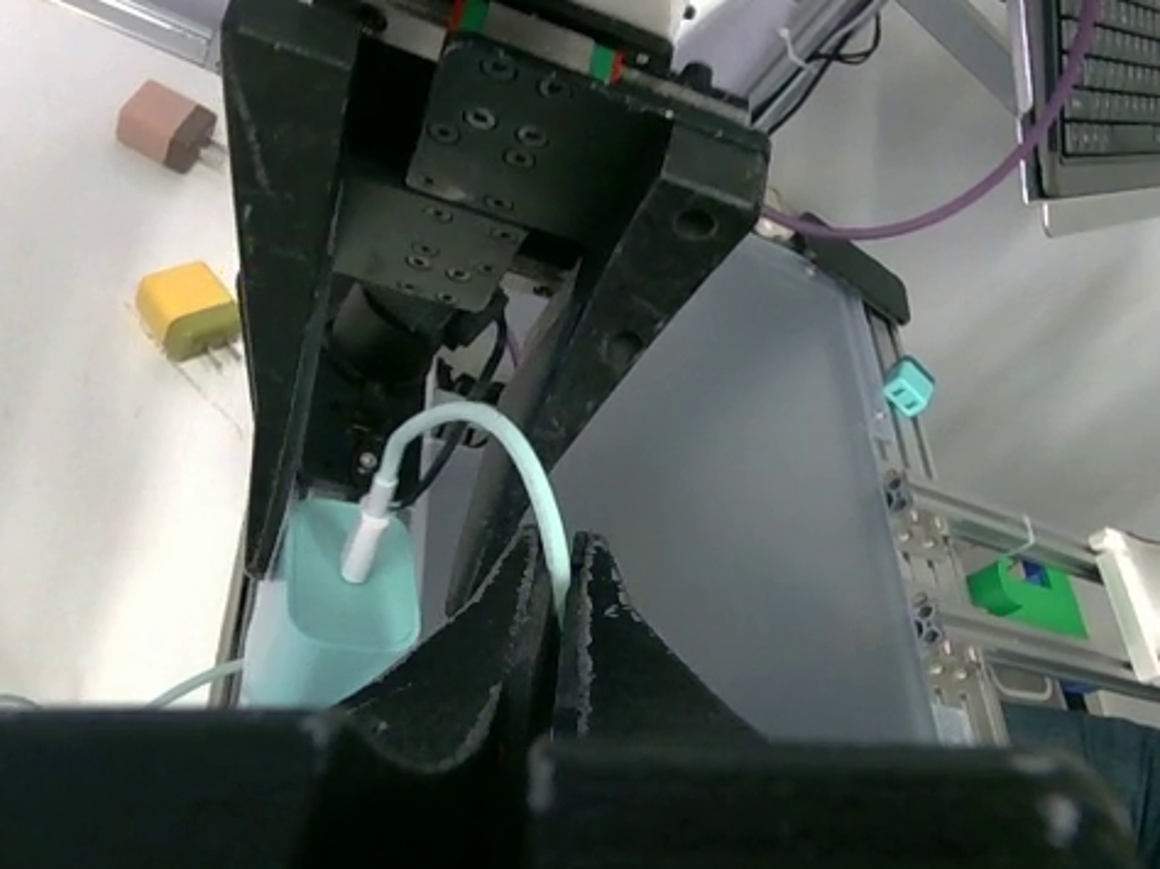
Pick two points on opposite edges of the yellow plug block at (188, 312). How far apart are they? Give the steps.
Physical span ≈ 4.7 cm
Endpoints: (174, 269), (201, 350)
Span in the image = sqrt((201 - 174)^2 + (350 - 269)^2) = 85 px
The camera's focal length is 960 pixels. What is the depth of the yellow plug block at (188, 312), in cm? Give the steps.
Depth = focal length * physical span / span in the image = 960 * 4.7 / 85 = 53.1 cm
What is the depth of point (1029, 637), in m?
0.82
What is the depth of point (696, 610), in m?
0.65
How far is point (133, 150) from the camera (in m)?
0.58
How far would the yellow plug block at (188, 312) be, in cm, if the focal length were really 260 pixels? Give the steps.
Depth = focal length * physical span / span in the image = 260 * 4.7 / 85 = 14.4 cm
